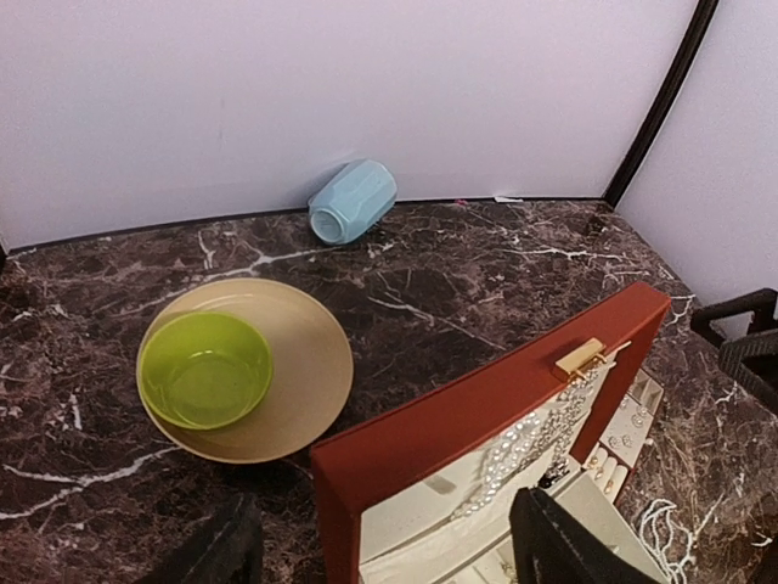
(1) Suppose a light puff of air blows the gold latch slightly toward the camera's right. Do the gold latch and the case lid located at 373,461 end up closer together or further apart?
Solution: further apart
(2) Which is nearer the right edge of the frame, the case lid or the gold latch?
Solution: the gold latch
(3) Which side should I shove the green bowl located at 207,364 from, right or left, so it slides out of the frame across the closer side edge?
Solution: right
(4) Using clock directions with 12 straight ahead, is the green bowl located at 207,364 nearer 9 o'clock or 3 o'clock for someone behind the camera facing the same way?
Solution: 9 o'clock
